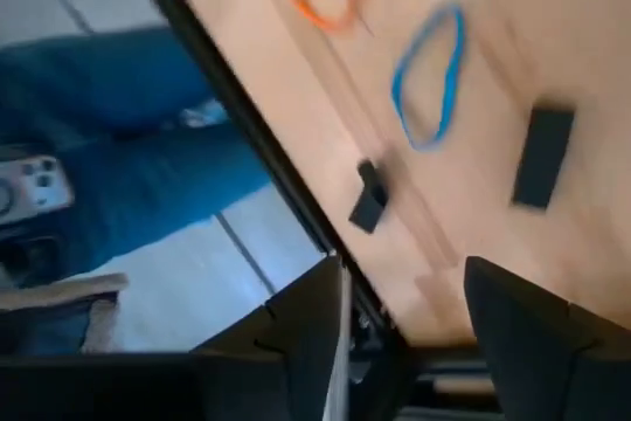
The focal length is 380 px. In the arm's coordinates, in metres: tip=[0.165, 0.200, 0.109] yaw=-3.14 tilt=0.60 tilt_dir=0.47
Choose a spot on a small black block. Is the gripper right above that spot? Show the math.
Small black block: at (541, 157)
Spot straight below the gripper: (516, 127)
Error right in the picture: about 0.016 m
Error up in the picture: about -0.011 m
Picture right, in the arm's axes = (cos(yaw), sin(yaw)) = (cos(-3.14), sin(-3.14)) = (-1.000, -0.002)
Picture up, in the arm's axes = (-sin(yaw), cos(yaw)) = (0.002, -1.000)
Move = error right * picture right + error up * picture up = 0.016 * (-1.000, -0.002) + (-0.011) * (0.002, -1.000) = (-0.016, 0.011) m
Goal = tip + move = (0.165, 0.200) + (-0.016, 0.011) = (0.149, 0.211) m
Length of the move = sqrt((-0.016)^2 + 0.011^2) = 0.019 m
Lined up (within 0.02 m)? 0.019 < 0.02, so yes
